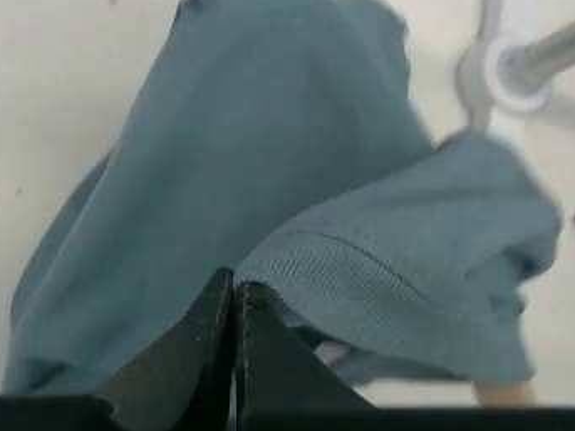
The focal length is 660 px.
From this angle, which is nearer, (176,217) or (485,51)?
(176,217)

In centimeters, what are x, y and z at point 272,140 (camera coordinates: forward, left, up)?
(18.7, 0.4, 2.2)

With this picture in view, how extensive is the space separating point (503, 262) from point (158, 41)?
29.1 cm

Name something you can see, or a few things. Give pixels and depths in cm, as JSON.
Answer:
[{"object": "t-shirt", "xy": [223, 140], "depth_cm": 19.0}]

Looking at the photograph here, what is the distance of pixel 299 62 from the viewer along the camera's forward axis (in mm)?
190

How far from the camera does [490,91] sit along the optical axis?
43.5 cm

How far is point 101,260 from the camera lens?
19.7 cm

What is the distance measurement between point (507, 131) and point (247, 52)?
0.956ft

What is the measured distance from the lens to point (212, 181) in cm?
18.9

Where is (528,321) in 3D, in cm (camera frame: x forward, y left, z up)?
(44.8, -16.4, -7.2)

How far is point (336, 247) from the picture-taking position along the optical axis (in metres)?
0.15

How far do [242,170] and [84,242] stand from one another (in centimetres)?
5.3

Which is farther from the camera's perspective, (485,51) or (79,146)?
(485,51)

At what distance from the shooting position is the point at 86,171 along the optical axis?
38.1 cm

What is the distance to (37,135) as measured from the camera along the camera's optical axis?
1.237ft

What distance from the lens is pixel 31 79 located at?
380mm

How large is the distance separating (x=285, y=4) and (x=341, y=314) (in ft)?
0.33

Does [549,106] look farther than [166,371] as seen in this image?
Yes
